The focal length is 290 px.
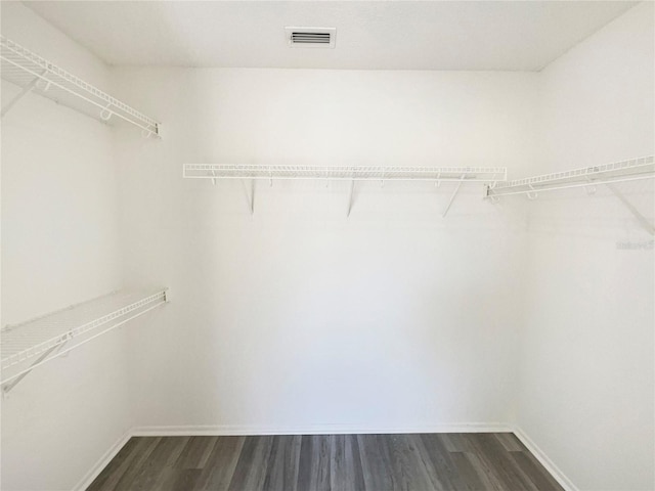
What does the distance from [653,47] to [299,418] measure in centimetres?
278

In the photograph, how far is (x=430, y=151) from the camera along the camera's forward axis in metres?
1.95

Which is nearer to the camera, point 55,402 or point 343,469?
point 55,402

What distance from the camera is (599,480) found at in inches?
57.4

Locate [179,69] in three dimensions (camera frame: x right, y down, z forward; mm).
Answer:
(-972, -1160, 1876)

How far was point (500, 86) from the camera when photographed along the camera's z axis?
1924 millimetres

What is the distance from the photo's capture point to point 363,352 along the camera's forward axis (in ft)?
6.66

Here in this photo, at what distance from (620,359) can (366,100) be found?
1976 mm

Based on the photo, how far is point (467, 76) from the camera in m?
1.91

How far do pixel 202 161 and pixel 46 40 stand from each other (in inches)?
34.2

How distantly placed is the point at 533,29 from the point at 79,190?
2.59 meters

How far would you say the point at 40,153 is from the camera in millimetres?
1356

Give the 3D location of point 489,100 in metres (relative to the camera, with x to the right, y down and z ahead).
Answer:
(1.10, -0.98, 1.93)

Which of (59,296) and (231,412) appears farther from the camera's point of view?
(231,412)

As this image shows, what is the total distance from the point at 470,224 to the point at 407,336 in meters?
0.89

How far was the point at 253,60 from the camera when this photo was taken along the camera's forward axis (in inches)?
70.8

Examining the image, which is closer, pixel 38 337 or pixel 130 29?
pixel 38 337

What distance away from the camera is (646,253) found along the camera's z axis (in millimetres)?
1268

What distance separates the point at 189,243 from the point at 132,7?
1.26 m

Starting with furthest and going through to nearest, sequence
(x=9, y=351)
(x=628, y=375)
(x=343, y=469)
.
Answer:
(x=343, y=469) → (x=628, y=375) → (x=9, y=351)

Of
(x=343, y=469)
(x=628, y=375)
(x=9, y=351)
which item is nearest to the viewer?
(x=9, y=351)

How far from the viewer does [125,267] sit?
6.35ft

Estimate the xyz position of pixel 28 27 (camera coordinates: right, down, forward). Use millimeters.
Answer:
(-1386, -1012, 1322)
